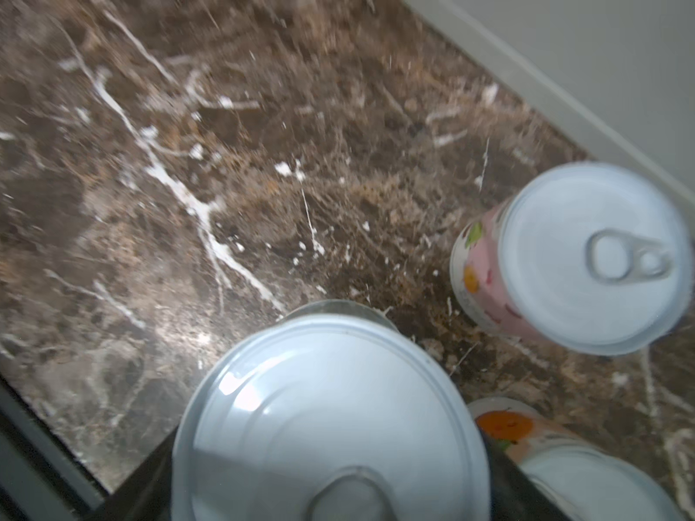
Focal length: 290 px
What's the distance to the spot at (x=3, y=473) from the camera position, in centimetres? ~16.9 centimetres
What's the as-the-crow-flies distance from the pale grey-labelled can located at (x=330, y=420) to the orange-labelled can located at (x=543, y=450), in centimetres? ~10.0 centimetres
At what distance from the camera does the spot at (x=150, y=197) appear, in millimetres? ~192 millimetres
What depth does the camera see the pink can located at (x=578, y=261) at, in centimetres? ~13.0 centimetres
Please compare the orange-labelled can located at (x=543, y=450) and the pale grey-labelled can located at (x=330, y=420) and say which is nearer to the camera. the pale grey-labelled can
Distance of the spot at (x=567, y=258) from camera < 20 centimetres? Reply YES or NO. YES
